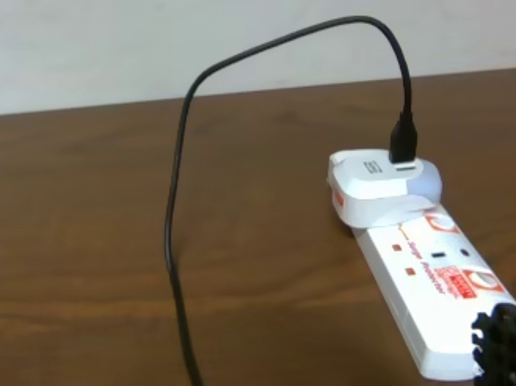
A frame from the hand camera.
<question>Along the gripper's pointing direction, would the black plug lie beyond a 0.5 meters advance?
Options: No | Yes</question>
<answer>No</answer>
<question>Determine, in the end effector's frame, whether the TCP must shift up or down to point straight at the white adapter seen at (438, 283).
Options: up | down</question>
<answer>down</answer>
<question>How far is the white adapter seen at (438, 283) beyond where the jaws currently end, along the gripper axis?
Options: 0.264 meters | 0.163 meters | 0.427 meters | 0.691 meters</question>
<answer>0.163 meters</answer>
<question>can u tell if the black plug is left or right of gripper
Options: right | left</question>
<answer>right</answer>
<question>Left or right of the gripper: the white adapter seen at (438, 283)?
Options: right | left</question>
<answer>right</answer>
